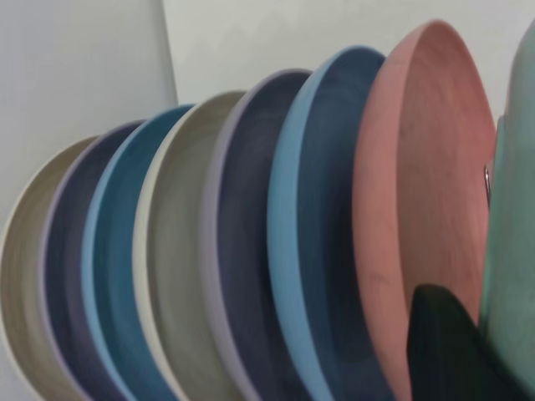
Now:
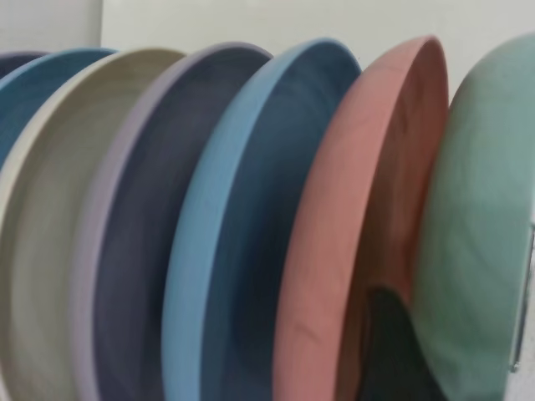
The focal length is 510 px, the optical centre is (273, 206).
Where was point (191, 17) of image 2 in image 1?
[242, 49]
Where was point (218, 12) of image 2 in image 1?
[264, 38]
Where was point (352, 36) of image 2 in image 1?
[386, 28]
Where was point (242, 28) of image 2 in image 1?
[287, 47]
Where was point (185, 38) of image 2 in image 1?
[241, 67]
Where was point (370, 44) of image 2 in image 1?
[404, 32]
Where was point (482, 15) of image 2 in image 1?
out of view
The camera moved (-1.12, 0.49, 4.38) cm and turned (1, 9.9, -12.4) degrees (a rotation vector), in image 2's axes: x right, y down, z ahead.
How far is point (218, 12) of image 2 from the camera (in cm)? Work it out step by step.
Match in image 1: (264, 38)
Lens distortion: small
Without the rotation = (264, 38) rotated by (-1, -9.9, 12.4) degrees = (212, 38)
Shift in y = 38 − 12 = 26 px
Pixels from centre = 38 − 206 = -168 px
Depth = (focal length × move down − pixels from centre × move ahead) / shift = (510 × 0.49 − (-168) × 4.38) / 26 = (249.9 − (-735.84)) / 26 = 985.74 / 26 = 37.9 cm
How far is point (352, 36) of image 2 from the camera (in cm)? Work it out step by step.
Match in image 1: (386, 28)
Lens distortion: small
Without the rotation = (386, 28) rotated by (-1, -9.9, 12.4) degrees = (330, 61)
Shift in y = 61 − 36 = 25 px
Pixels from centre = 61 − 206 = -145 px
Depth = (focal length × move down − pixels from centre × move ahead) / shift = (510 × 0.49 − (-145) × 4.38) / 25 = (249.9 − (-635.1)) / 25 = 885 / 25 = 35.4 cm
